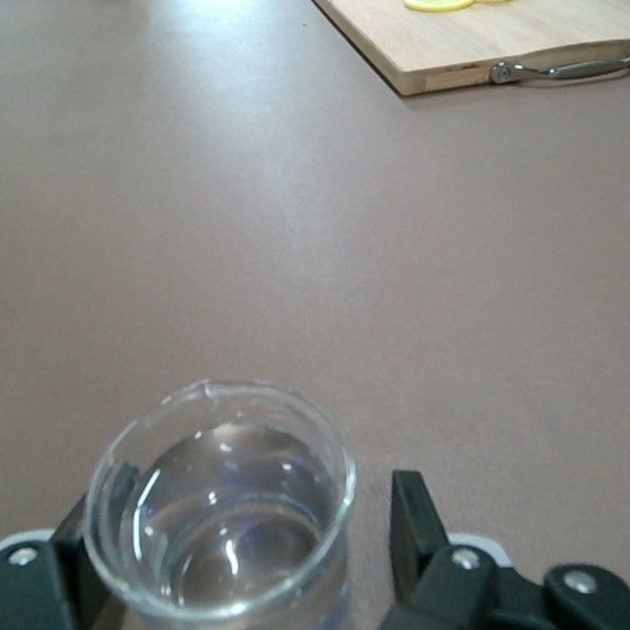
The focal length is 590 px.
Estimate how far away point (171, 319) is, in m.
0.229
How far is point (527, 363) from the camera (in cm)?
19.7
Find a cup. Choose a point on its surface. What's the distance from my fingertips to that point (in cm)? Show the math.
Where the fingertips would meet: at (267, 493), depth ~ 16.4 cm
Cup: at (218, 501), depth ~ 14.8 cm
Ahead = object depth - fingertip depth = 14.8 - 16.4 = -1.6 cm
Right of the fingertips ~ -1.1 cm
Down from the fingertips ~ -0.4 cm
Straight-line distance = sqrt(ahead**2 + right**2 + down**2) = sqrt((-1.6)**2 + (-1.1)**2 + (-0.4)**2) = 2.0 cm
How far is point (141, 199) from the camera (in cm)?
30.7
